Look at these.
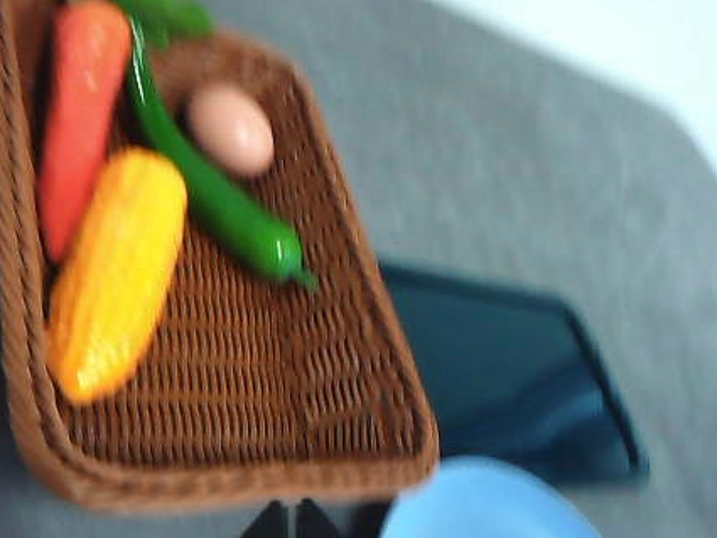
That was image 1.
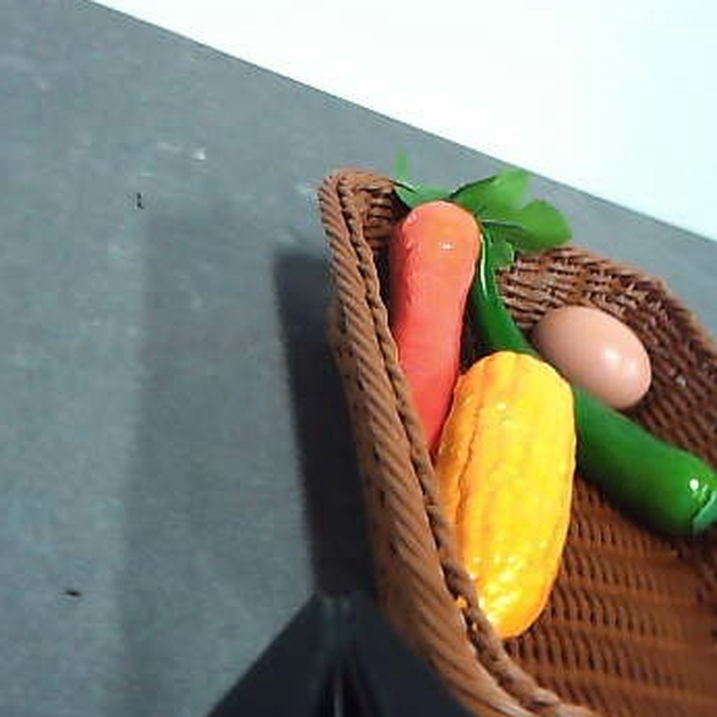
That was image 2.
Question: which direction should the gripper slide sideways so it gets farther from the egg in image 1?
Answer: Right

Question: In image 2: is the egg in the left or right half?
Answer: Right

